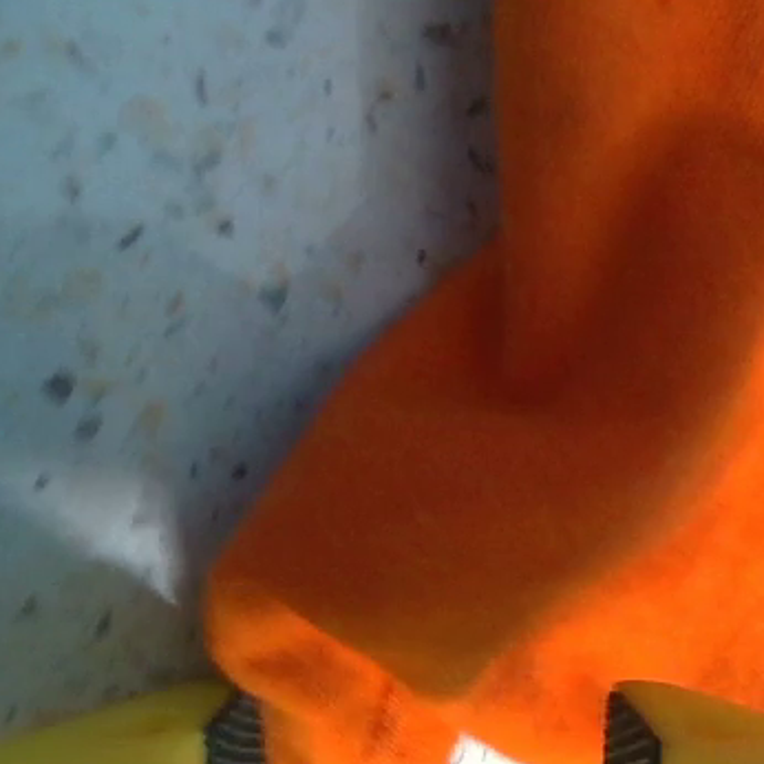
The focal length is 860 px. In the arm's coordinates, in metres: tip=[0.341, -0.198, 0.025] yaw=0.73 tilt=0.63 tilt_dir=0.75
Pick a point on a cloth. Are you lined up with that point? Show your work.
Cloth: pixel (727, 142)
Spot straight below the gripper: (406, 701)
Gap right in the picture: about 0.032 m
Gap up in the picture: about 0.058 m
Picture right, in the arm's axes = (cos(yaw), sin(yaw)) = (cos(0.73), sin(0.73)) = (0.745, 0.667)
Picture up, in the arm's axes = (-sin(yaw), cos(yaw)) = (-0.667, 0.745)
Move = gap right * picture right + gap up * picture up = 0.032 * (0.745, 0.667) + 0.058 * (-0.667, 0.745) = (-0.015, 0.065) m
Target = tip + move = (0.341, -0.198) + (-0.015, 0.065) = (0.326, -0.133) m
Length of the move = sqrt((-0.015)^2 + 0.065^2) = 0.067 m
Lined up (within 0.02 m)? 0.067 >= 0.02, so no
